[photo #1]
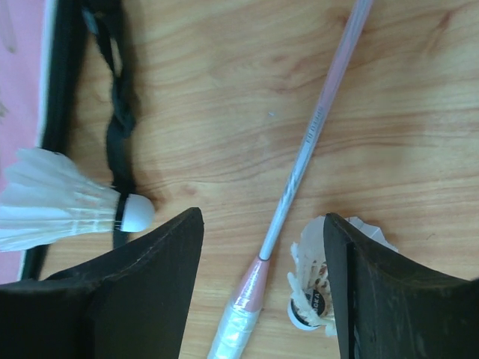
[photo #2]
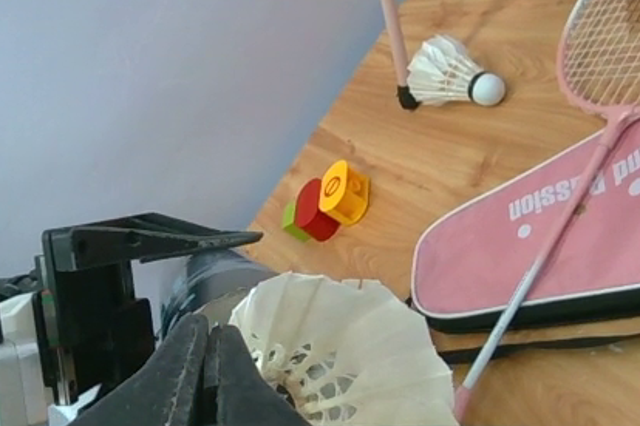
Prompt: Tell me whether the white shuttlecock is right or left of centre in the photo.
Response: right

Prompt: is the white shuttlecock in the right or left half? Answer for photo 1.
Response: left

